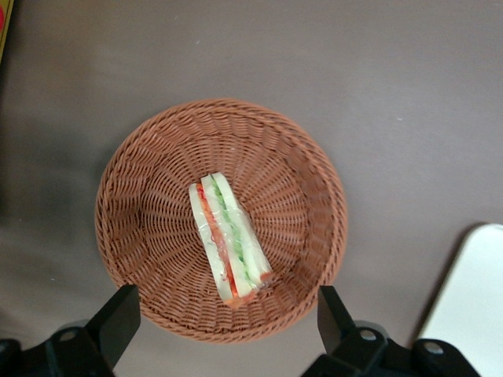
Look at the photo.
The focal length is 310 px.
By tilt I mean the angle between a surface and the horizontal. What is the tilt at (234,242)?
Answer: approx. 48°
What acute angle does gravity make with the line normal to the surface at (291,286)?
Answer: approx. 63°
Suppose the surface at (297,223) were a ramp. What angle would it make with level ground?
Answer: approx. 12°
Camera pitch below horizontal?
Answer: approx. 81°
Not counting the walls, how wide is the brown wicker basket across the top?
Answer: approx. 0.273 meters
